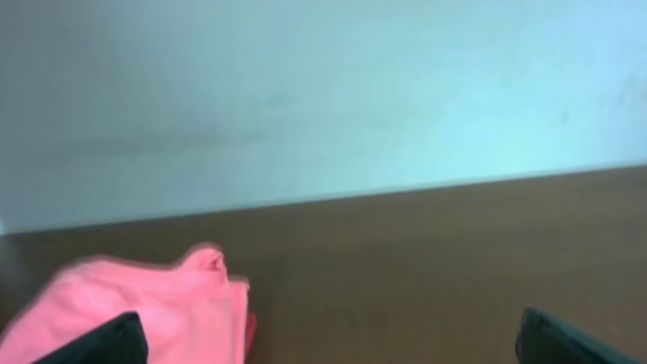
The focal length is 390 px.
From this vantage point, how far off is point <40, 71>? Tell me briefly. The distance from the camera to point <40, 71> is 22.1 in.
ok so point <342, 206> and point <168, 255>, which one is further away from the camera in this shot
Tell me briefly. Comparing point <342, 206> with point <168, 255>, the object at greater depth is point <342, 206>.
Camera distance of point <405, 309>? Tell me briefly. In this image, the depth of point <405, 309> is roughly 15.1 in.
